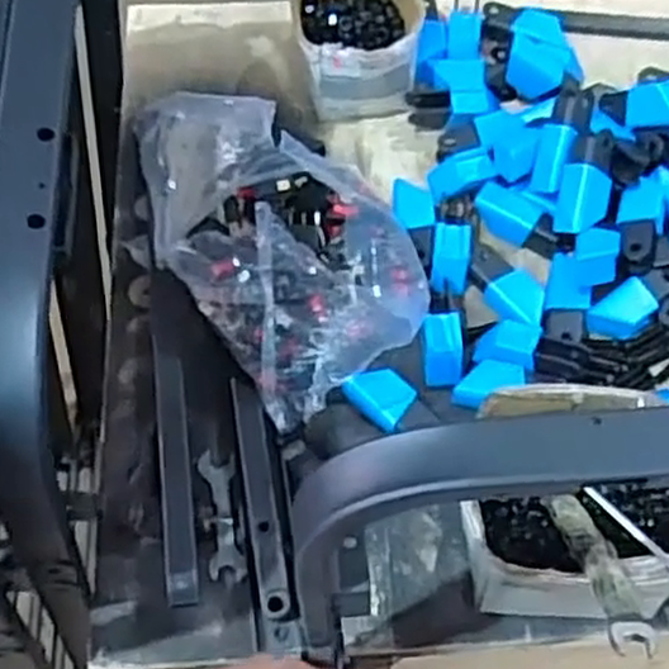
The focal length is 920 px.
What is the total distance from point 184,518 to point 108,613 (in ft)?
0.266

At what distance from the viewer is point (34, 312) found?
0.405 metres

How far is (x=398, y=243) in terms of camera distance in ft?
2.320

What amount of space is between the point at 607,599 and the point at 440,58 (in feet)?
1.684

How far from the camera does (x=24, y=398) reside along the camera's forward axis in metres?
0.400

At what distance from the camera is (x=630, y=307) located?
27.87 inches

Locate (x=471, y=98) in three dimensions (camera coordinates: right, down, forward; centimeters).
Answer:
(12.1, -20.7, 81.3)

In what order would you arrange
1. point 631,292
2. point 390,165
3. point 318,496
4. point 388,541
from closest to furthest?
1. point 318,496
2. point 388,541
3. point 631,292
4. point 390,165

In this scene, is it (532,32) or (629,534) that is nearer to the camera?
(629,534)

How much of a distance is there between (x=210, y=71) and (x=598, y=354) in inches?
17.03

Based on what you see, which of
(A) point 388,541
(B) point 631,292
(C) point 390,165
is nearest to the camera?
(A) point 388,541

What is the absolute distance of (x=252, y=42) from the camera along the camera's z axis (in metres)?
0.870

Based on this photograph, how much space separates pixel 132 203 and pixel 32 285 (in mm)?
388

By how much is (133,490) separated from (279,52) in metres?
0.434

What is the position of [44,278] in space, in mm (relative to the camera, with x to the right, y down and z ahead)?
(-128, -25, 414)

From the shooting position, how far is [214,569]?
639 mm

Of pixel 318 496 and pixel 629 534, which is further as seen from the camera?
pixel 629 534

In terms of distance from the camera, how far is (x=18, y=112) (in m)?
0.456

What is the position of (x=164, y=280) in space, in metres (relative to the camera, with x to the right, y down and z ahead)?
(-0.132, -0.042, 0.725)

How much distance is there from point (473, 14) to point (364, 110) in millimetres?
144

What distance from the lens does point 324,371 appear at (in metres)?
0.618

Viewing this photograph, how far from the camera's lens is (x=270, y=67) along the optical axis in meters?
0.854

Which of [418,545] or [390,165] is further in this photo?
[390,165]
